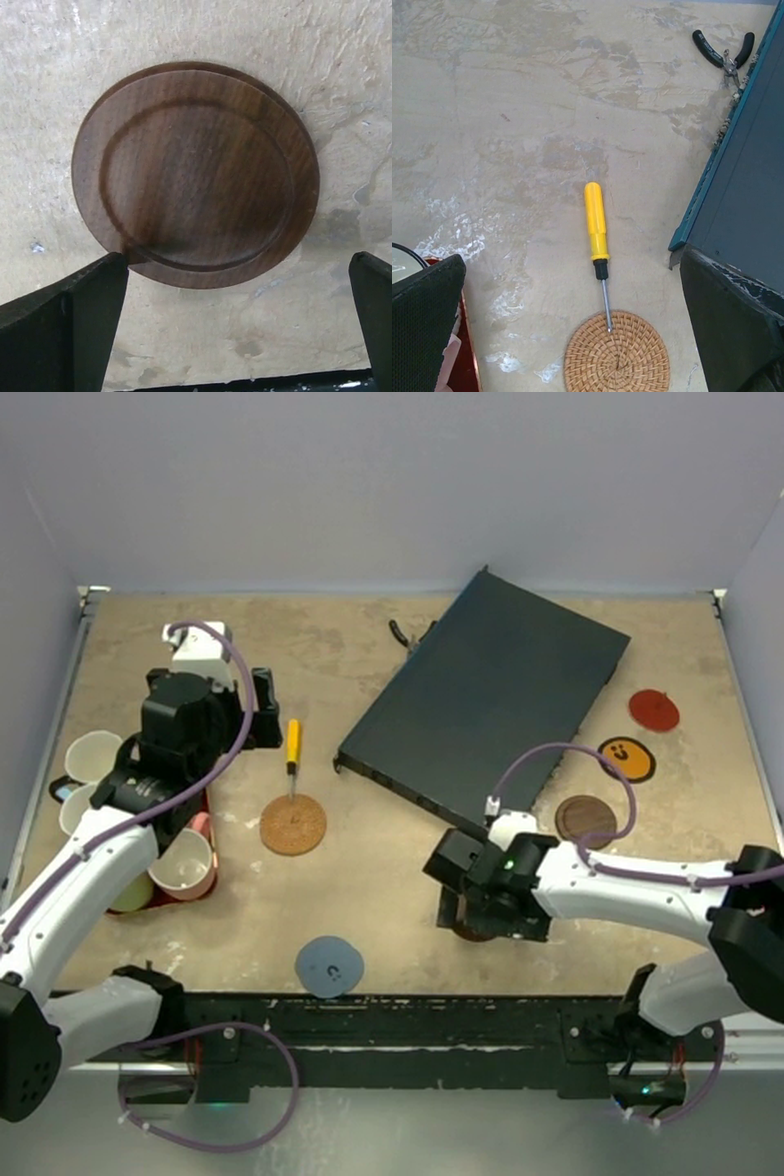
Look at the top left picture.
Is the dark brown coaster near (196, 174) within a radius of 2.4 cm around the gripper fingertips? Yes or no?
no

